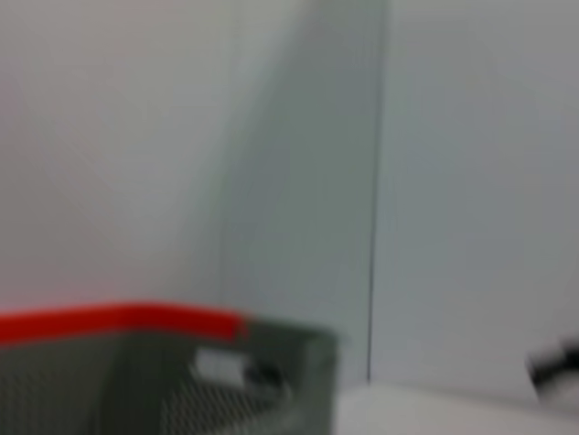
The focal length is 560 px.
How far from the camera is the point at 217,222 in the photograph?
0.643 meters

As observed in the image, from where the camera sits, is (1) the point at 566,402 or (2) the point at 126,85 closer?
(2) the point at 126,85

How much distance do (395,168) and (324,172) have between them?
189 mm

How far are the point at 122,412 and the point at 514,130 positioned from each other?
2.241ft

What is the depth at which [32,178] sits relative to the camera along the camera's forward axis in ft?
1.527

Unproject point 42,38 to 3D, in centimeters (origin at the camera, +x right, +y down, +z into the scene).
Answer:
(-20.4, -14.9, 46.5)

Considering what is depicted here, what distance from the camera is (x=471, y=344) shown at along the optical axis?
2.910 ft

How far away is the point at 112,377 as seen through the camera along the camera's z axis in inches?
20.04

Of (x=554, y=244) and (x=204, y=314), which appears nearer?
(x=204, y=314)

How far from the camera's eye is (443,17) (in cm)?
92.3

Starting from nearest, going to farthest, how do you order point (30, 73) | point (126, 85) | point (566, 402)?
point (30, 73) → point (126, 85) → point (566, 402)

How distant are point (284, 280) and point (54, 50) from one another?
0.409 m

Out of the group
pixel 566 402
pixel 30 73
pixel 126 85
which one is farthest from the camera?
pixel 566 402

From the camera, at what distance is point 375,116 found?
0.936 m

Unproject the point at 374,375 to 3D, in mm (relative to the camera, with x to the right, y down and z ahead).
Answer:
(147, 274, 967)

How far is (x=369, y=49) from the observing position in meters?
0.909

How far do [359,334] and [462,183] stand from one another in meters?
0.298

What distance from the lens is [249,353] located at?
18.48 inches

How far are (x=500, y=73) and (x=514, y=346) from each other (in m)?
0.420

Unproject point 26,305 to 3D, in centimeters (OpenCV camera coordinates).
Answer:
(-22.0, 7.4, 46.8)

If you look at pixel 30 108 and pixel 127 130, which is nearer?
pixel 30 108

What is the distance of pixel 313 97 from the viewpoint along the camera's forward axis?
78.4 cm

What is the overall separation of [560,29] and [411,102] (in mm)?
238
